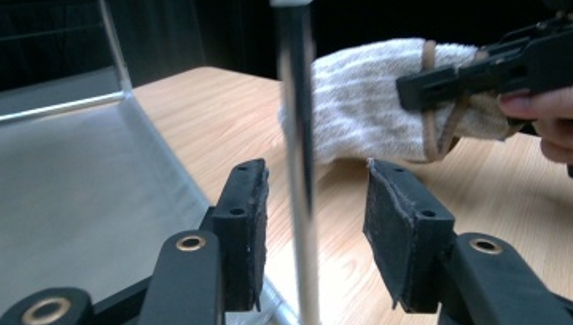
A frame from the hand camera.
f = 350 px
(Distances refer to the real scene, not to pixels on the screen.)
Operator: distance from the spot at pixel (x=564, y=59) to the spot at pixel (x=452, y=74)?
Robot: 5.9 cm
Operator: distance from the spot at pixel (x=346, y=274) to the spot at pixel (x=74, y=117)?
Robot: 43.1 cm
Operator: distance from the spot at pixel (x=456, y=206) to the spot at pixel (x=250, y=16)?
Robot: 131.7 cm
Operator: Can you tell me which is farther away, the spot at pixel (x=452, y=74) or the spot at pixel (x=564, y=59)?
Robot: The spot at pixel (x=452, y=74)
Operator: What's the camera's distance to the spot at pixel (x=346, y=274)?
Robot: 22.6 cm
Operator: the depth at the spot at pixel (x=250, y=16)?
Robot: 140.7 cm
